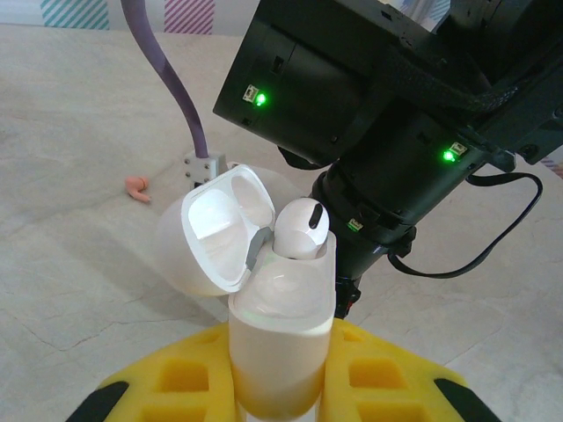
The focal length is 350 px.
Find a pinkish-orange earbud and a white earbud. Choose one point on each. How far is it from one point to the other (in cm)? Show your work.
Pinkish-orange earbud: at (135, 185), depth ≈ 33.0 cm
White earbud: at (302, 223), depth ≈ 9.3 cm
Difference across the image ≈ 14.4 cm
Depth difference = 33.0 − 9.3 = 23.7 cm
Total distance = √(difference across the image² + depth difference²) = √(14.4² + 23.7²) = 27.7 cm
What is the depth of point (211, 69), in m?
0.53
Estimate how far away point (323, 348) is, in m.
0.07
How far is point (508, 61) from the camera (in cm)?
11.4
